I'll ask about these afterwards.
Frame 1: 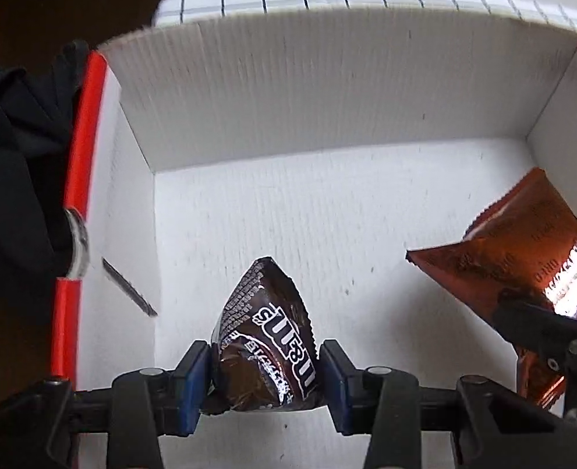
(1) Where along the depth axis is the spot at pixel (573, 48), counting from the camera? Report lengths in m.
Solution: 0.208
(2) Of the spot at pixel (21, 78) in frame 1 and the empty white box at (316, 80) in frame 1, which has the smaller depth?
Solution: empty white box at (316, 80) in frame 1
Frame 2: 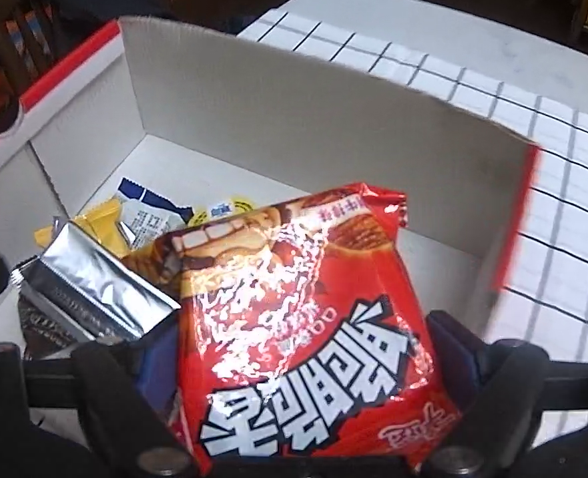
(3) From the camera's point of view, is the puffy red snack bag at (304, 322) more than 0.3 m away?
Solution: nope
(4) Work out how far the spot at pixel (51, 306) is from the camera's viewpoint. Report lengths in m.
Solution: 0.236
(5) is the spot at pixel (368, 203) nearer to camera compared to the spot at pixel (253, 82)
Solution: yep
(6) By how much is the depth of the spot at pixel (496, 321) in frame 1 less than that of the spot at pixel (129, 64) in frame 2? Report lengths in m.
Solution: 0.175
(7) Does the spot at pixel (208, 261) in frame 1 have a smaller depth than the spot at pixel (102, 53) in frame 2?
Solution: yep
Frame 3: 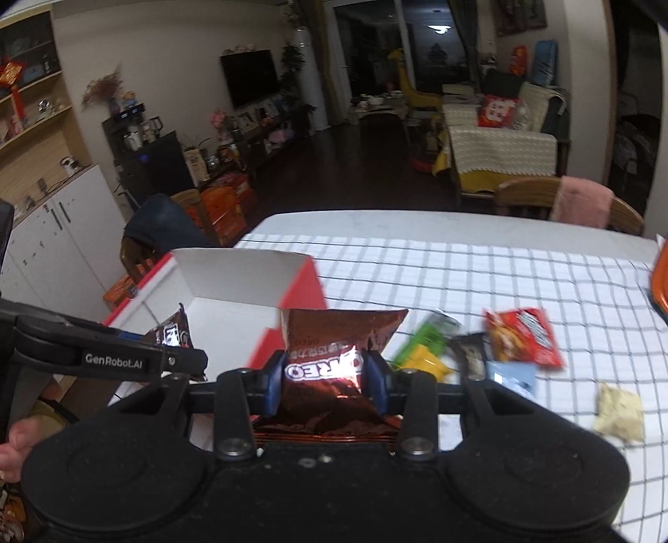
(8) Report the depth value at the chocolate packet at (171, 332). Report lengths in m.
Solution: 0.218
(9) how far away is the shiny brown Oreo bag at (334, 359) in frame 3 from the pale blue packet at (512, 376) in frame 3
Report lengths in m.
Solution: 0.270
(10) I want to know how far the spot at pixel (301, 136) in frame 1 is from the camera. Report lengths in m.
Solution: 0.271
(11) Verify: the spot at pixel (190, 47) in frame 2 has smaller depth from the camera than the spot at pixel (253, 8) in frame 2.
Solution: yep
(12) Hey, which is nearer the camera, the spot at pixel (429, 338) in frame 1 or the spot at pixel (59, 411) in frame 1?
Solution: spot at pixel (59, 411) in frame 1
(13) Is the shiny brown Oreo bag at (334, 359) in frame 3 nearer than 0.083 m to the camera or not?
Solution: nope
